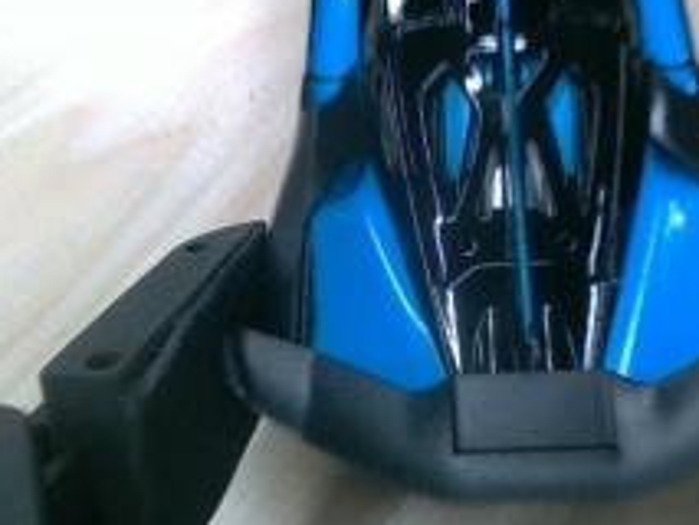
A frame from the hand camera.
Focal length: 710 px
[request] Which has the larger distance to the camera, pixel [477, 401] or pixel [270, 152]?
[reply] The farther one is pixel [270, 152].
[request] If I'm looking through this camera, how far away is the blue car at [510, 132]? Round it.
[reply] Roughly 4 inches.
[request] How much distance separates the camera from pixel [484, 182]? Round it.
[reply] 4 inches, roughly.
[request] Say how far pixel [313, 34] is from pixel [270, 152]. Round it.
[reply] About 1 inch apart.
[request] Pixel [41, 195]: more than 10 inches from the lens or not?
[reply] no
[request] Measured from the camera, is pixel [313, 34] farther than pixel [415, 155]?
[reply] yes
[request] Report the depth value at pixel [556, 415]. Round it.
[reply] Roughly 3 inches from the viewpoint.
